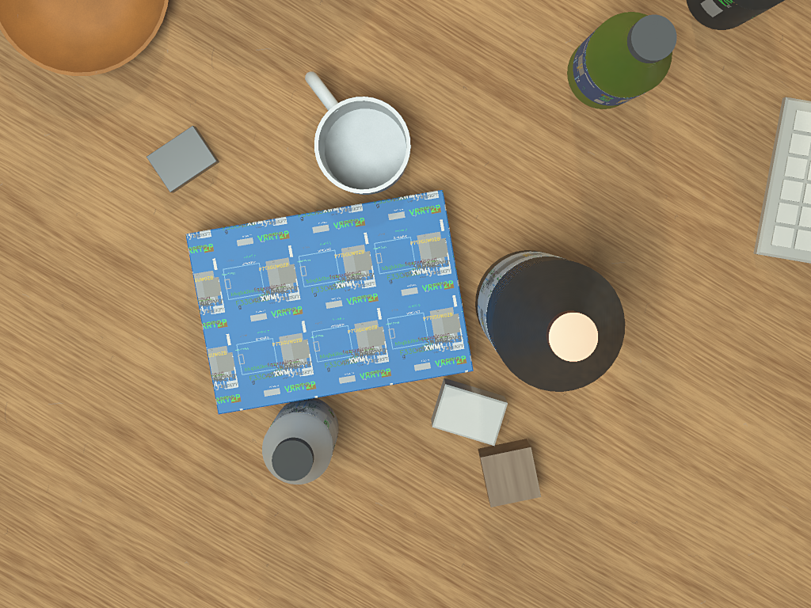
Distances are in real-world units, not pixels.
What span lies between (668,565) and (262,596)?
344mm

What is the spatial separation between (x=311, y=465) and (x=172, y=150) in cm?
29.5

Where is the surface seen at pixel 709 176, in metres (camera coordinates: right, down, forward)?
(0.251, -0.106, 1.144)

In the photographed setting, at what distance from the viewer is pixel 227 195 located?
114.5 centimetres

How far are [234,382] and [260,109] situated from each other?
22.8 centimetres

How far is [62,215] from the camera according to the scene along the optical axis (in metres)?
1.146

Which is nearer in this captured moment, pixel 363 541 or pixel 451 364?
pixel 451 364

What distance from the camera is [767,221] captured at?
1132mm

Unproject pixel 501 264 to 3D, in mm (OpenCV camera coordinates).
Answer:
(75, -31, 1083)

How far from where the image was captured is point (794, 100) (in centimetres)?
112.6

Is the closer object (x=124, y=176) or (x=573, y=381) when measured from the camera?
(x=573, y=381)

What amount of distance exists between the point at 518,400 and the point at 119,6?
1.516ft

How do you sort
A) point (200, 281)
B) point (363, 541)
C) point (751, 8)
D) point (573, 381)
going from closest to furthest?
point (573, 381) → point (751, 8) → point (200, 281) → point (363, 541)

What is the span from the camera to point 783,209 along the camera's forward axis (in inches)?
44.44

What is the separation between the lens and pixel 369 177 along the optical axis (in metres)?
1.140

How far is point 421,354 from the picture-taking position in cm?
109.1

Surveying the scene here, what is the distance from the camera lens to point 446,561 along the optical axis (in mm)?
1166

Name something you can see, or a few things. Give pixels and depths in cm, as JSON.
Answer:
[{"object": "mug", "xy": [359, 142], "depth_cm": 113.8}]
